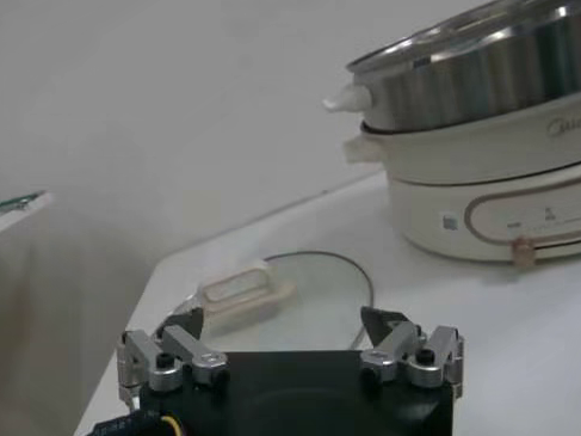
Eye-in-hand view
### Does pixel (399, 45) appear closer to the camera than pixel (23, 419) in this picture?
yes

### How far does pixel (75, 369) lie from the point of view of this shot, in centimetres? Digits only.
84.2

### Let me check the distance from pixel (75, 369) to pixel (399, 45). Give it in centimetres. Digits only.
90.3

